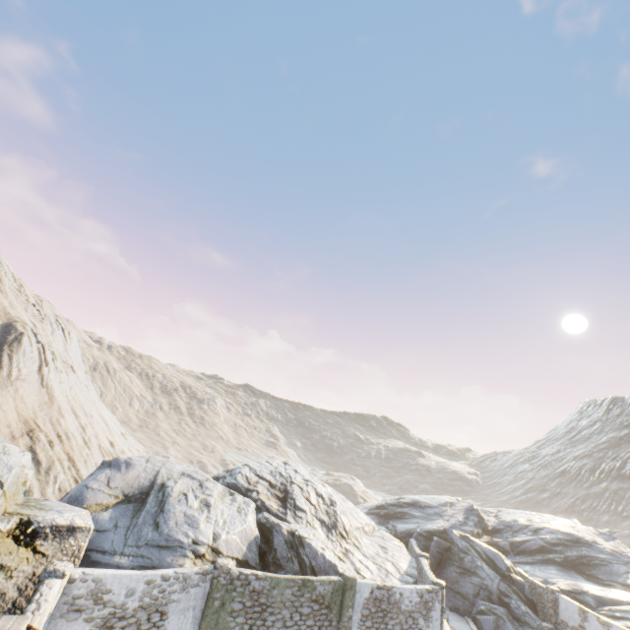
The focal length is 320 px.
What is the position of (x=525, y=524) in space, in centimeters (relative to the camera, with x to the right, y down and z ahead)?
(2229, 2218, 3341)

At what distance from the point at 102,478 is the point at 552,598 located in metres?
29.6

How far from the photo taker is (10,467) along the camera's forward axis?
1177 cm

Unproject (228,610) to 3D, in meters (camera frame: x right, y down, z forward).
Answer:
(-3.54, 12.17, 12.96)

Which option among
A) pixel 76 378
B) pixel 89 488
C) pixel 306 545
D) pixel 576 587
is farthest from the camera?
pixel 76 378

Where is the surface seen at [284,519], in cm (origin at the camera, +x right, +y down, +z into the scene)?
(-199, 1355, 2089)

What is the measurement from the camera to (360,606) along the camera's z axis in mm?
15180

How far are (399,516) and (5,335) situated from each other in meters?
45.1

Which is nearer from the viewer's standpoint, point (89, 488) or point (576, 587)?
point (89, 488)

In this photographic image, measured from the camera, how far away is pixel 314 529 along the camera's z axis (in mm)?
21656

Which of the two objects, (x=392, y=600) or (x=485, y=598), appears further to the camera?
(x=485, y=598)

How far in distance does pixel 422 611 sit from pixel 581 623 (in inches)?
475

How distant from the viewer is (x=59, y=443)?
1131 inches

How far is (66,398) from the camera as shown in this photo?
115ft

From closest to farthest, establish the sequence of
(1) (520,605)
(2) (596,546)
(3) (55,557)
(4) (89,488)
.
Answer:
(3) (55,557) < (4) (89,488) < (1) (520,605) < (2) (596,546)

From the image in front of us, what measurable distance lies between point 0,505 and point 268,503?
15.0 meters

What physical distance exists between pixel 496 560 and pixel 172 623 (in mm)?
25027

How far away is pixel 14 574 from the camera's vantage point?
398 inches

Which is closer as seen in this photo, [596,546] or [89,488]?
[89,488]

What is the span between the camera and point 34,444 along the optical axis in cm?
2605

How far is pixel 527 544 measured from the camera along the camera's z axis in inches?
1196

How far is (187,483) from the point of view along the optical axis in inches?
721

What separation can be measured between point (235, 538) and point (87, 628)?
6.64 m
